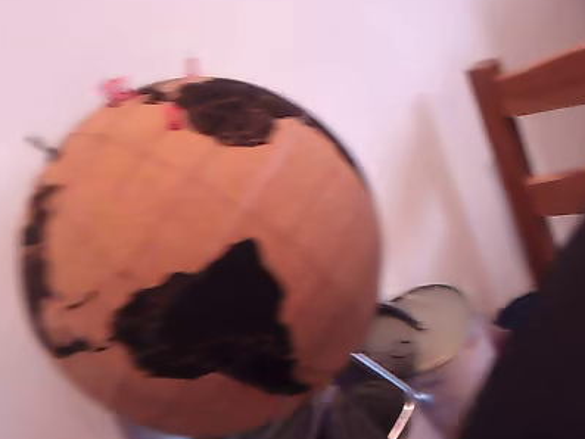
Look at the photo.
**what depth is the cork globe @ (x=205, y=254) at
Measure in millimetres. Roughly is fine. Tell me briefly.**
The range from the camera to the cork globe @ (x=205, y=254) is 374 millimetres.

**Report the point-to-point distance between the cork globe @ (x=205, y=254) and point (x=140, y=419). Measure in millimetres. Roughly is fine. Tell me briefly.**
As the crow flies, the cork globe @ (x=205, y=254) to point (x=140, y=419) is 128 millimetres.

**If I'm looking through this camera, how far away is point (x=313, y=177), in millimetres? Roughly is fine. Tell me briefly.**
Point (x=313, y=177) lies at roughly 410 millimetres from the camera.

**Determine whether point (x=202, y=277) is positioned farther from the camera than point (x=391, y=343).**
No

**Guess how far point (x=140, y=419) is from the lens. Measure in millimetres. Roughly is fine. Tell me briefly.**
The distance between the lens and point (x=140, y=419) is 421 millimetres.

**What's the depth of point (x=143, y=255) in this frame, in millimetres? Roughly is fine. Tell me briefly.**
Relative to the camera, point (x=143, y=255) sits at a depth of 374 millimetres.

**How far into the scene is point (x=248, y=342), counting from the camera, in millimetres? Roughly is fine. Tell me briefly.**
From the viewpoint of this photo, point (x=248, y=342) is 385 millimetres away.

